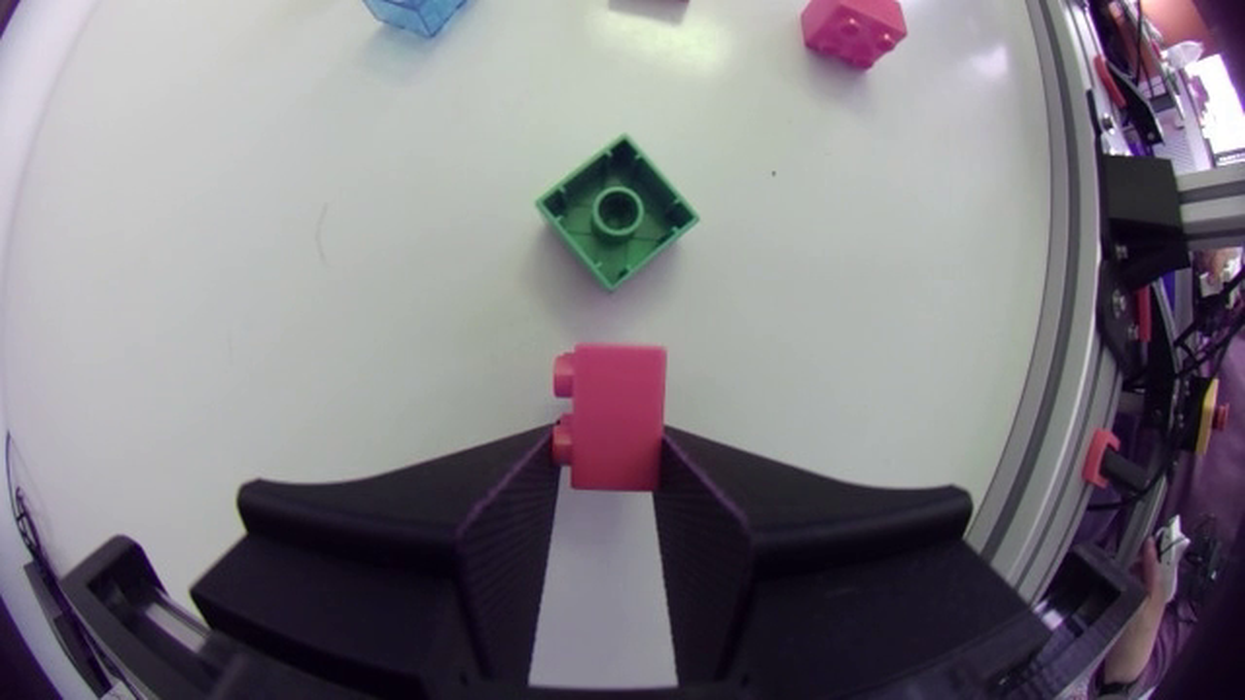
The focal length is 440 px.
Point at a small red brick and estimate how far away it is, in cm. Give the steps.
Location: (613, 413)
Opposite edges: (603, 491), (610, 345)
Size in the image = √((610 − 603)² + (491 − 345)²) = 146 px
Real size ≈ 3.5 cm
Depth = focal length × real size / size in the image = 440 × 3.5 / 146 = 10.5 cm
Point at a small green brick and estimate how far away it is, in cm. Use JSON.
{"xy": [621, 210], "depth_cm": 11.9}
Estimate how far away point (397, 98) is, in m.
0.131
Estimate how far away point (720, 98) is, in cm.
13.6
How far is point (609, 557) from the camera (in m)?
0.135
